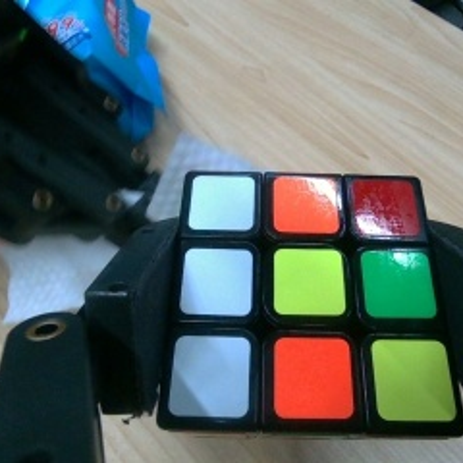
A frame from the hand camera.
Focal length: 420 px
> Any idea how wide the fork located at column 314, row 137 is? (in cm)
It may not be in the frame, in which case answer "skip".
skip
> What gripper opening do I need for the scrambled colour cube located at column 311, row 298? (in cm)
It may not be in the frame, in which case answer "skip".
In reality, the scrambled colour cube located at column 311, row 298 is 4.9cm wide.
